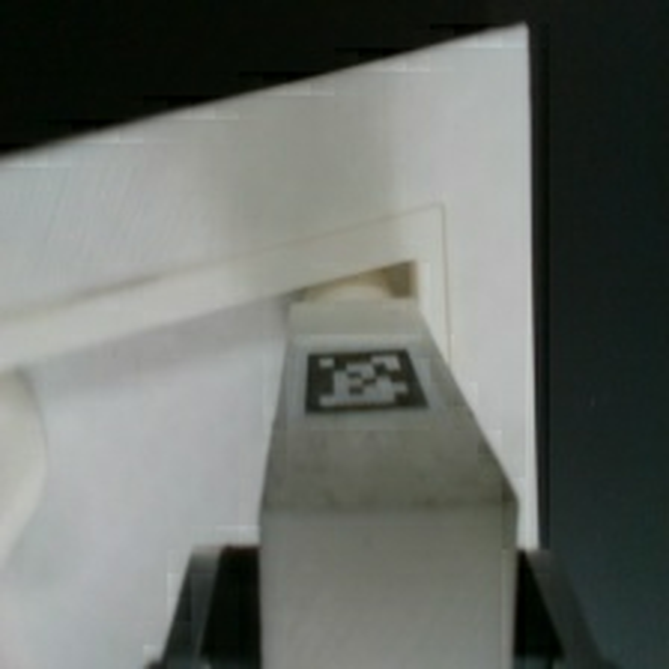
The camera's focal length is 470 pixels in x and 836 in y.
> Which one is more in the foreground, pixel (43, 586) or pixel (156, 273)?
pixel (156, 273)
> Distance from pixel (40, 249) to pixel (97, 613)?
8.1 centimeters
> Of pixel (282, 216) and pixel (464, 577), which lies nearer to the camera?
pixel (464, 577)
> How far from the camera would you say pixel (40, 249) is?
11.3 centimeters
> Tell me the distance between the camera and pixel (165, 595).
15.9 centimeters
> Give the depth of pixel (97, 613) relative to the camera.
16.0 centimeters
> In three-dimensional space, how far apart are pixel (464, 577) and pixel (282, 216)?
6.8 centimeters
